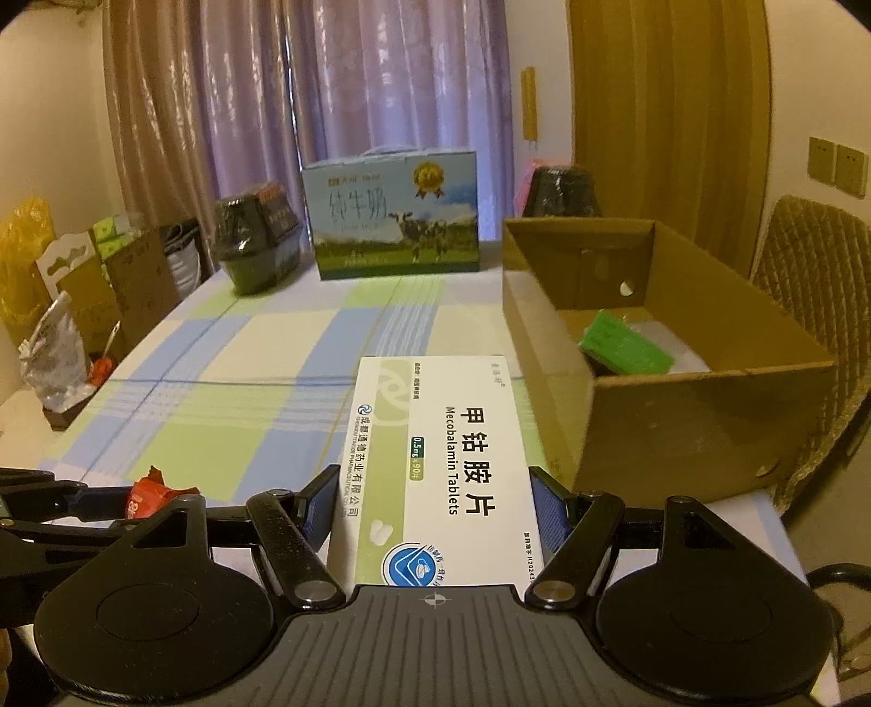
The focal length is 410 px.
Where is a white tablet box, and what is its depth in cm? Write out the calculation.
Pixel: (441, 463)
Edge pixels: (340, 466), (528, 474)
Span in pixels = sqrt((528 - 340)**2 + (474 - 466)**2) = 188 px
Real span ~ 6.2 cm
Depth = focal length * real span / span in pixels = 410 * 6.2 / 188 = 13.5 cm
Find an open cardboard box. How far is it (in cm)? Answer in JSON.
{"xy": [702, 402], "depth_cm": 19.8}
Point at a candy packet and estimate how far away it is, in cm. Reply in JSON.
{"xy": [146, 495], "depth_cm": 17.1}
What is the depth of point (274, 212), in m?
0.626
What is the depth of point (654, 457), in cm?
22.3
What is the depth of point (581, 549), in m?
0.070
